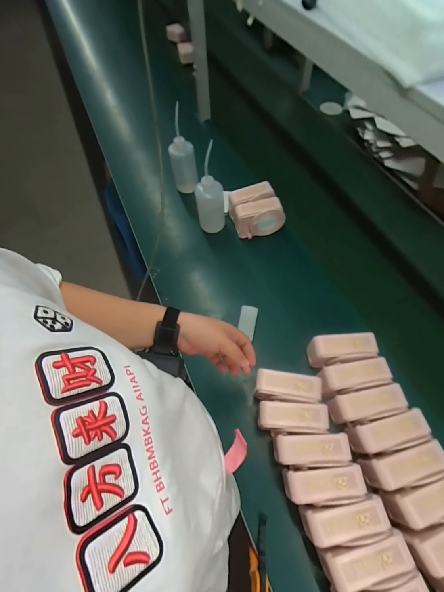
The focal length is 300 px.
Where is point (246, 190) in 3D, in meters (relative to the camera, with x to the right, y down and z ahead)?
(0.066, -0.288, 0.810)

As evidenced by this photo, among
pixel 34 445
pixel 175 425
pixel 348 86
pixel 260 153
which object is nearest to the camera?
pixel 34 445

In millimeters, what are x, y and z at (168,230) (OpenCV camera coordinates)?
(-168, -204, 926)

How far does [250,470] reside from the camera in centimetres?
61.6

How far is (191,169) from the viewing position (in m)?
0.94

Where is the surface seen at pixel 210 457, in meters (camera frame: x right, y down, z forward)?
(-0.015, 0.200, 0.367)

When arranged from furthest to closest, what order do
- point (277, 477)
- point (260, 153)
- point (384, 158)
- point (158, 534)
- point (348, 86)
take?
point (260, 153), point (348, 86), point (384, 158), point (277, 477), point (158, 534)

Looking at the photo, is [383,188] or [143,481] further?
[383,188]

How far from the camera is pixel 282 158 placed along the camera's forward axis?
61.50 inches

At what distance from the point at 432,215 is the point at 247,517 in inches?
36.75

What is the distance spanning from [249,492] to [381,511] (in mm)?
243

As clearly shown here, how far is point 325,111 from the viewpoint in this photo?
1142mm

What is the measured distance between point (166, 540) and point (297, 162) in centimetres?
159.4

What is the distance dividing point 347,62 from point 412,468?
1221mm

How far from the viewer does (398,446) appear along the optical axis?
513 millimetres

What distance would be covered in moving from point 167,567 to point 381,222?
3.726 feet

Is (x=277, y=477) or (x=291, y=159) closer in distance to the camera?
(x=277, y=477)

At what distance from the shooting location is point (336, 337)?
0.61 meters

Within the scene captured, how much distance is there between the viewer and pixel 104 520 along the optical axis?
0.20m

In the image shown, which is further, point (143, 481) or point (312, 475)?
point (312, 475)

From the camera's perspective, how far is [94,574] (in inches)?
7.07

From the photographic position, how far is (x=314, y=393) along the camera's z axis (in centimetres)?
56.9

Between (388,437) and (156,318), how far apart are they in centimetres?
45.4
